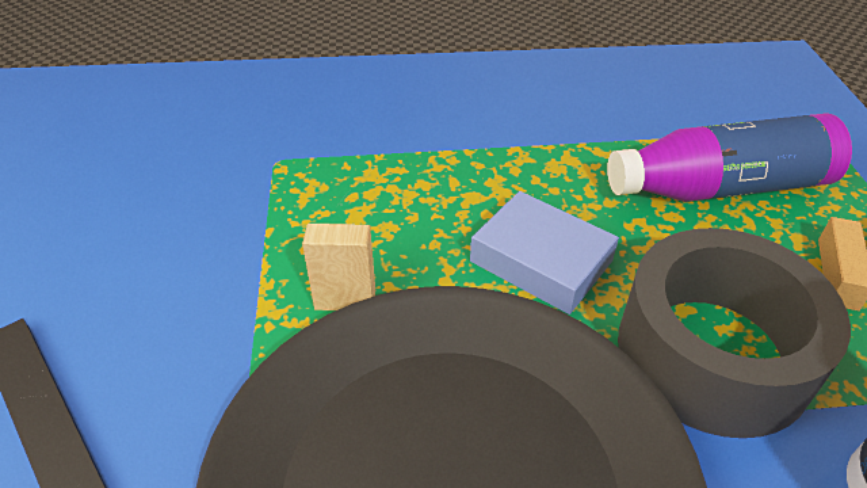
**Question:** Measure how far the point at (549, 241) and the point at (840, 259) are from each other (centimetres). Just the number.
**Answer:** 17.5

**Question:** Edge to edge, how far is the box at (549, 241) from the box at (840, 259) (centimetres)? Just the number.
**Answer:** 12.9

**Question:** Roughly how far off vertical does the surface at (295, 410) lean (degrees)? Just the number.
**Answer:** 68

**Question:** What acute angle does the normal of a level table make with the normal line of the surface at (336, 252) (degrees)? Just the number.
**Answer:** 90

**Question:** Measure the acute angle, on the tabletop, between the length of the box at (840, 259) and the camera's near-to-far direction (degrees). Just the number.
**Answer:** 16

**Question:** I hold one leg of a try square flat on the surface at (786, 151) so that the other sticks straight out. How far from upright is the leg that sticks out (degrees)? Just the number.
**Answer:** 45

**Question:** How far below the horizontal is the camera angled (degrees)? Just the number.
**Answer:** 45

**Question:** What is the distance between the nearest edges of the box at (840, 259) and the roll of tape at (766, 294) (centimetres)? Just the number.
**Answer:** 3.4

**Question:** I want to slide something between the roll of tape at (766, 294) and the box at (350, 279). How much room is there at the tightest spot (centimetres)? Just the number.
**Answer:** 14.4

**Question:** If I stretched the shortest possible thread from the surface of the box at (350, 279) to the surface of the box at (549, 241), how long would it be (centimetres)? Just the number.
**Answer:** 6.4

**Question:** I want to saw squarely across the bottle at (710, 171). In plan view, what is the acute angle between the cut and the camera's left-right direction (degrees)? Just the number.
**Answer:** 80

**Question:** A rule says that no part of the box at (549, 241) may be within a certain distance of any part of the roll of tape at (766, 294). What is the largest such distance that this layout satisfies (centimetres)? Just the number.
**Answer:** 2.5

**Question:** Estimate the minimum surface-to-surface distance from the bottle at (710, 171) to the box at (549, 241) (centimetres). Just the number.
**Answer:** 4.2

